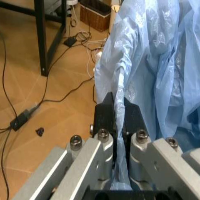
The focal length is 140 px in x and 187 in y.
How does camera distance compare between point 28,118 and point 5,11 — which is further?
point 5,11

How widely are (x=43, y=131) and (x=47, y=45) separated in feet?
2.858

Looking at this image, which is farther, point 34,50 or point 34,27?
point 34,27

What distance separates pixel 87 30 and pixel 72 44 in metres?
0.405

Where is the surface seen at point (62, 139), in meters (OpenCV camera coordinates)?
(-0.253, 0.203, 0.922)

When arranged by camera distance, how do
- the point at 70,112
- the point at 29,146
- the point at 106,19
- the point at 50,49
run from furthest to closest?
the point at 106,19 → the point at 50,49 → the point at 70,112 → the point at 29,146

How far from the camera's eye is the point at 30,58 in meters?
1.337

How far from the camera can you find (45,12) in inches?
69.70

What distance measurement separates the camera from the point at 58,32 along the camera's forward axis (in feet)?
5.148

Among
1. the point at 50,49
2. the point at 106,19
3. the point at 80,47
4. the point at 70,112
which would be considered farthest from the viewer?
the point at 106,19

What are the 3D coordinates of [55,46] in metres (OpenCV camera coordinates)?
(-0.462, -0.419, 1.417)

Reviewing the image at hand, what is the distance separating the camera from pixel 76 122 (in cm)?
102.0

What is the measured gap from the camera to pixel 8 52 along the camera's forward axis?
1.315 metres

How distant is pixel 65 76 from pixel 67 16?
3.547 ft

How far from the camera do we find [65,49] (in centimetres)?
153.3

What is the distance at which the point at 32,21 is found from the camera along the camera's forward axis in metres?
1.745

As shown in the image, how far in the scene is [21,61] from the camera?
1283 millimetres

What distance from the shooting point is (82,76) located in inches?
52.43

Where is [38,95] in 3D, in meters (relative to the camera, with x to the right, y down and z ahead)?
(-0.497, -0.029, 1.094)

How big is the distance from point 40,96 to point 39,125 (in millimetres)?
216

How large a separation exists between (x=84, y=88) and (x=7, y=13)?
1.373 m

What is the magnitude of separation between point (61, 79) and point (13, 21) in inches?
38.86

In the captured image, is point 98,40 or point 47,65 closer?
point 47,65
